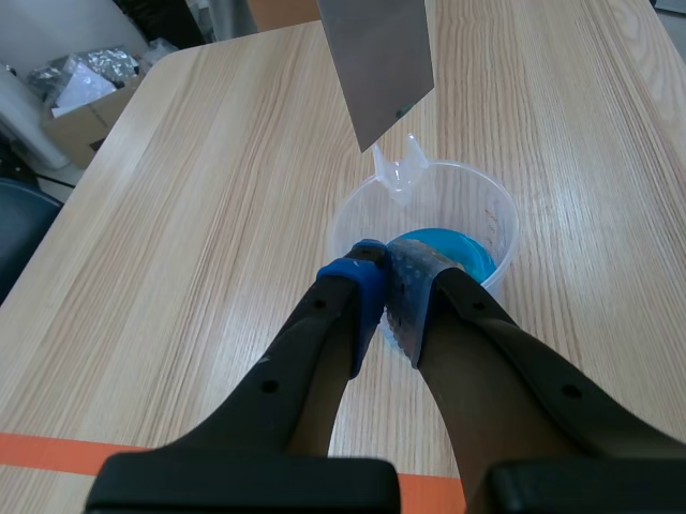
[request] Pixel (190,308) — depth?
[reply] Approximately 33.2 centimeters
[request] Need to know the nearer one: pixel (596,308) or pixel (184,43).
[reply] Pixel (596,308)
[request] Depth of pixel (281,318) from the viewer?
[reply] Approximately 30.5 centimeters
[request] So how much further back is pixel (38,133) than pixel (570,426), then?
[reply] Approximately 174.8 centimeters
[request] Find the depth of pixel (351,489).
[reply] Approximately 4.4 centimeters
